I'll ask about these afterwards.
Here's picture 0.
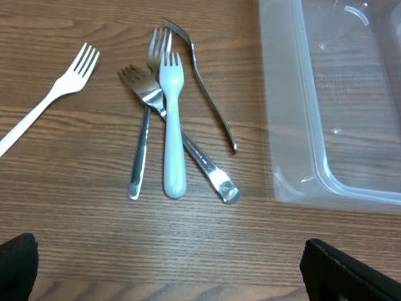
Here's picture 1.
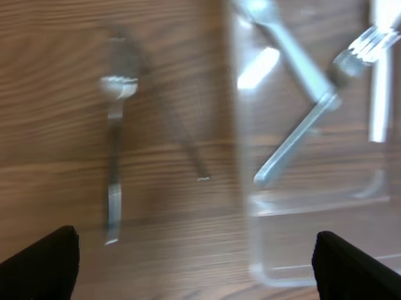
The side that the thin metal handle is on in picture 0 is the left.
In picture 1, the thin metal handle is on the right.
